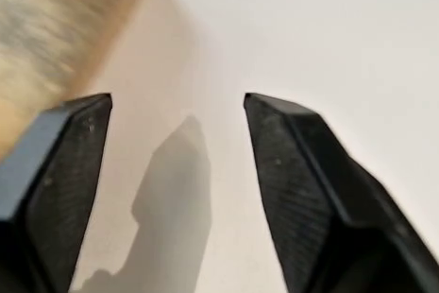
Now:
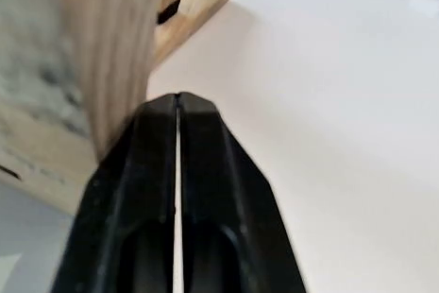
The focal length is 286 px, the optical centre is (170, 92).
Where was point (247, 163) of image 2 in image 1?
on the gripper
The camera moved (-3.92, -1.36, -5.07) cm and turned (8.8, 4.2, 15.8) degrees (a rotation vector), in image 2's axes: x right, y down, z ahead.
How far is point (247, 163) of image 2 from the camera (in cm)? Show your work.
Match in image 1: it moves with the camera, so can't triangulate
Estimated depth ≈ 6.5 cm
